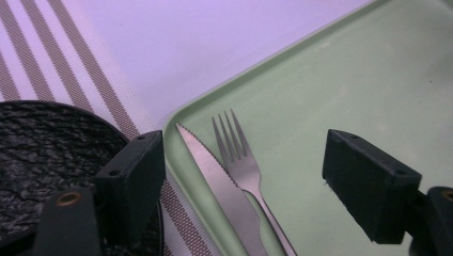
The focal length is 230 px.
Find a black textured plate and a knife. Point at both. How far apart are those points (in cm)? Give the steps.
Black textured plate: at (60, 142), depth ≈ 17.2 cm
Knife: at (239, 211), depth ≈ 17.5 cm
Gap in the image plane ≈ 14.4 cm
Depth gap = 17.5 − 17.2 = 0.3 cm
Total distance = √(gap in the image plane² + depth gap²) = √(14.4² + 0.3²) = 14.4 cm
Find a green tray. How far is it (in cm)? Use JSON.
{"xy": [359, 81], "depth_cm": 23.0}
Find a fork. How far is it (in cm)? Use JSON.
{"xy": [240, 165], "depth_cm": 19.0}
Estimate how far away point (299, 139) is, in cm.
20.2
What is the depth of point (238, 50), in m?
0.238
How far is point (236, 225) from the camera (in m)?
0.171
